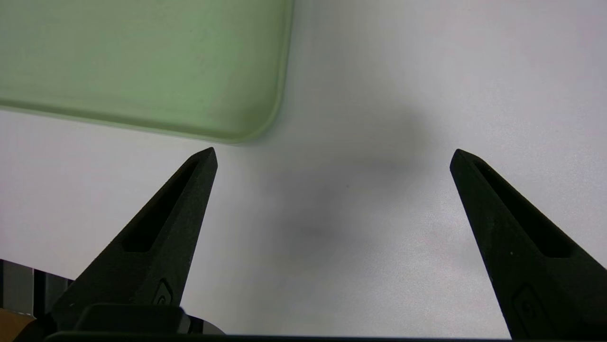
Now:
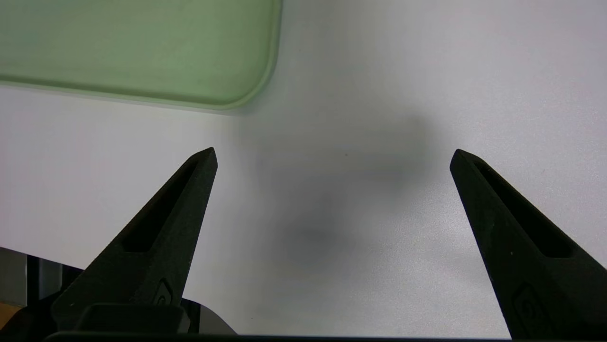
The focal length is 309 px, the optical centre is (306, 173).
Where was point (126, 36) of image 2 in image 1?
[140, 69]
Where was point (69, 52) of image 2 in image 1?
[86, 82]
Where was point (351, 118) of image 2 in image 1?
[352, 153]
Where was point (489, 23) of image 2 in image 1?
[479, 71]
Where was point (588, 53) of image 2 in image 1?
[568, 101]
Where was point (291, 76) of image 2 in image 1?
[296, 112]
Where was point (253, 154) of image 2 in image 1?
[260, 183]
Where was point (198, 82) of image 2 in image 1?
[209, 115]
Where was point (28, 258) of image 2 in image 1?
[35, 269]
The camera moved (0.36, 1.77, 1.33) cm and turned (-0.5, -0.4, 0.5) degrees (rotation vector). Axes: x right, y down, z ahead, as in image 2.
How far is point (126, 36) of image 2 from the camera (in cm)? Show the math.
In image 1: (140, 69)
Lens distortion: small
With the camera's turn undone = (140, 69) rotated by (0.5, 0.4, -0.5) degrees = (141, 68)
Disparity in y = 68 - 36 = 32 px
Pixels from centre = 68 - 173 = -105 px
Depth = (focal length * move down - pixels from centre * move ahead) / disparity = (309 * 1.77 - (-105) * 1.33) / 32 = (546.93 - (-139.65)) / 32 = 686.58 / 32 = 21.5 cm
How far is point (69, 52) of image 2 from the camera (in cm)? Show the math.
In image 1: (86, 82)
Lens distortion: small
With the camera's turn undone = (86, 82) rotated by (0.5, 0.4, -0.5) degrees = (88, 81)
Disparity in y = 81 - 52 = 29 px
Pixels from centre = 81 - 173 = -92 px
Depth = (focal length * move down - pixels from centre * move ahead) / disparity = (309 * 1.77 - (-92) * 1.33) / 29 = (546.93 - (-122.36)) / 29 = 669.29 / 29 = 23.1 cm
